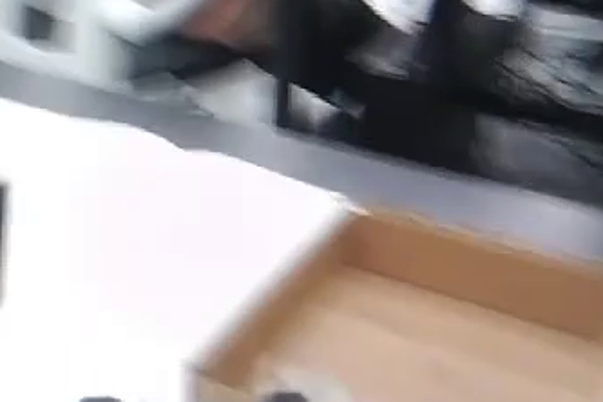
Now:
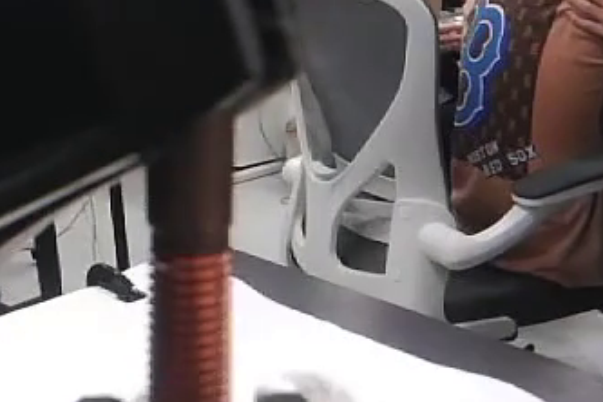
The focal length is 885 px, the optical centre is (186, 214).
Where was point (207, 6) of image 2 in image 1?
moved
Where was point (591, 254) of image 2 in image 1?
[259, 18]
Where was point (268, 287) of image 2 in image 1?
out of view
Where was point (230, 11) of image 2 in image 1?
moved
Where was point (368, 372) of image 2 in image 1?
[37, 146]
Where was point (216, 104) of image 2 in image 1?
moved
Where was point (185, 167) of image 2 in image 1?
moved
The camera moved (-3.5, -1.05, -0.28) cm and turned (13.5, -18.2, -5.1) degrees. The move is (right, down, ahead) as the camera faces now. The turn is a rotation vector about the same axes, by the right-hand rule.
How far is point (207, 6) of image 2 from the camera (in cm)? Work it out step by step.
Same point in image 1: it moved, so can't triangulate
Depth ≈ 8.5 cm
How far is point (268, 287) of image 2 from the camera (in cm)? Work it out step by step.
Same point in image 1: out of view, so can't triangulate
Depth ≈ 79.9 cm
